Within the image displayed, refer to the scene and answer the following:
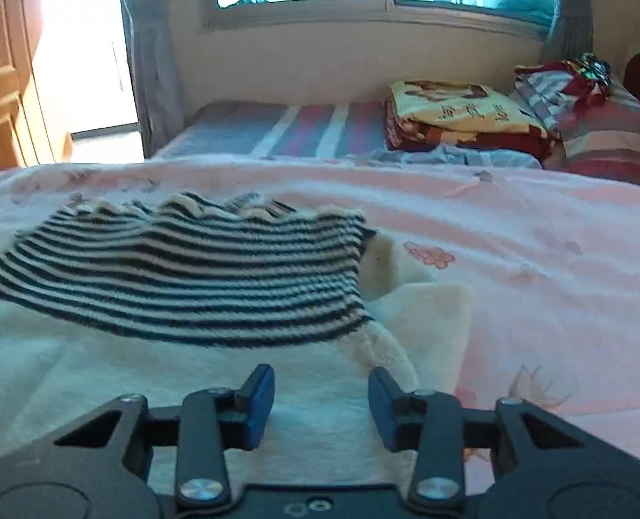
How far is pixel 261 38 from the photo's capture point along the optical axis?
5.167 feet

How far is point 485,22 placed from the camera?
1425 millimetres

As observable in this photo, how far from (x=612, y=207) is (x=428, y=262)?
23.4 centimetres

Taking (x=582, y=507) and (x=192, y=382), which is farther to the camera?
(x=192, y=382)

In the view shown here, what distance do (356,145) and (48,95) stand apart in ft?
6.623

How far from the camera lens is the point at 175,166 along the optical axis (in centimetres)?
39.7

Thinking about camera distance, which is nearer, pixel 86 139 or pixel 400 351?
pixel 400 351

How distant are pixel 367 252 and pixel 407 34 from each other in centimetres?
161.0

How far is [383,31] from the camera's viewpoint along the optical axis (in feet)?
4.940

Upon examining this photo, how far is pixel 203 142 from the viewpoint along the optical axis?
1.333m

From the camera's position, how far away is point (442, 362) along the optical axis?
18.5cm

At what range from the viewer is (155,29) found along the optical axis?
1.455 m

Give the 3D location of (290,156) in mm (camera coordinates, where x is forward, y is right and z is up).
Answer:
(1162, -88, 306)

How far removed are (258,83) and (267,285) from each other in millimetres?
1681

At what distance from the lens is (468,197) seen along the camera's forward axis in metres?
0.333

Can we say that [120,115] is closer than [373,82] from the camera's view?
No

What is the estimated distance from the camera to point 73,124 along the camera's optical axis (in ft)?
7.793

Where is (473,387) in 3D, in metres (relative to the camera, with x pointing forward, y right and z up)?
(0.183, 0.077, -0.063)

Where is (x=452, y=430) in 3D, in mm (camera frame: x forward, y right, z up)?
(78, 29, -37)

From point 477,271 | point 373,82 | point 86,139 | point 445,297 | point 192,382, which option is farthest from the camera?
point 86,139

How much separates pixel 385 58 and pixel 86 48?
2.160m

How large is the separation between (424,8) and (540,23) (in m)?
0.552

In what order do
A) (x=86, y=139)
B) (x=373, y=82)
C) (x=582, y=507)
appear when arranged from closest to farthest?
(x=582, y=507), (x=373, y=82), (x=86, y=139)
